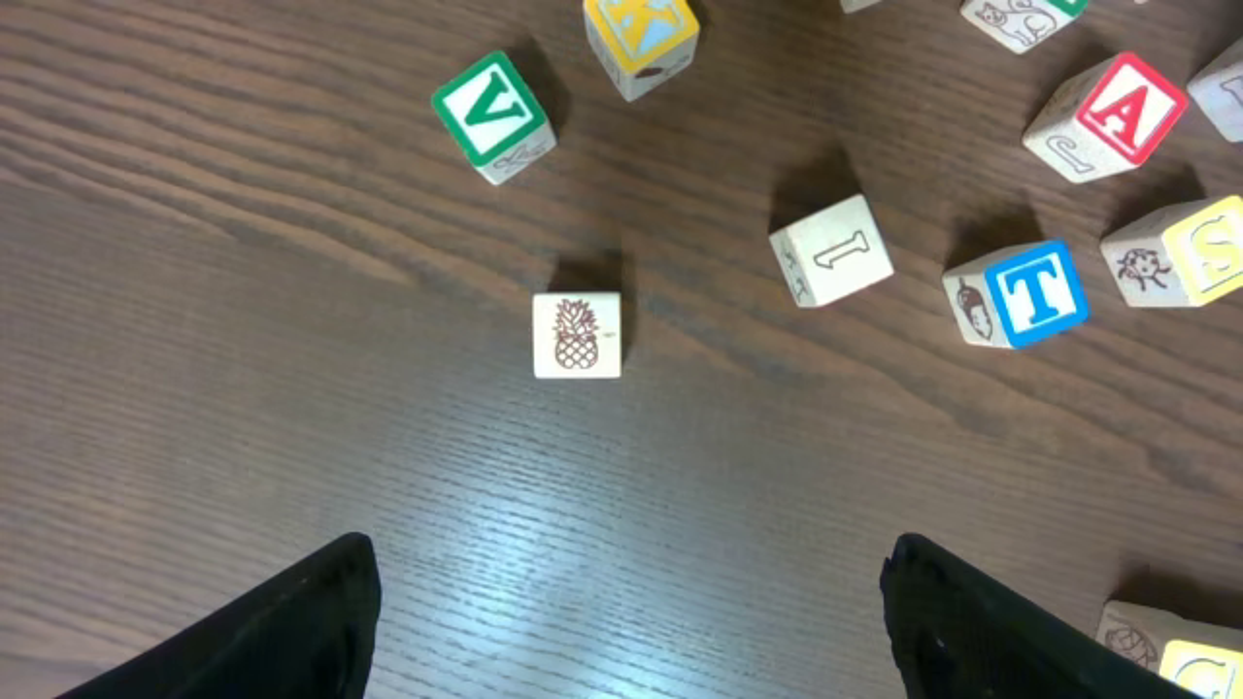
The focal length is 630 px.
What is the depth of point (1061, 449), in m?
0.250
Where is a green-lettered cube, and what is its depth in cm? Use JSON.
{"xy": [486, 105], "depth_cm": 21.3}
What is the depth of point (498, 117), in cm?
21.3
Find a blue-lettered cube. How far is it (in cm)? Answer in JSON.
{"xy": [1016, 290], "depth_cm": 21.6}
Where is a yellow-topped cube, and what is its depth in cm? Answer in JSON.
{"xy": [641, 30], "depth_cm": 21.1}
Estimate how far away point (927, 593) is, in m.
0.080
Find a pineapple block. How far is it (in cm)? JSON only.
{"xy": [575, 319], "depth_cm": 21.8}
